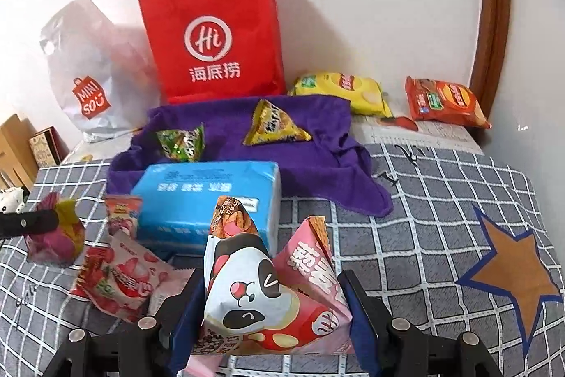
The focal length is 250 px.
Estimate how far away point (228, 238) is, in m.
0.101
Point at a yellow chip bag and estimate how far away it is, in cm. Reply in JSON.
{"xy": [363, 93], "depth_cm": 41.1}
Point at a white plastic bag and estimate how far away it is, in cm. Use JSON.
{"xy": [103, 83], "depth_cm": 36.1}
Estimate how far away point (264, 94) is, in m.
0.415
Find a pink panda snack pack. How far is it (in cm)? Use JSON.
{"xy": [286, 305], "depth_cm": 8.6}
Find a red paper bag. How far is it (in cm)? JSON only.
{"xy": [213, 31], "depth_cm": 33.4}
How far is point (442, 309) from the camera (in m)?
0.178
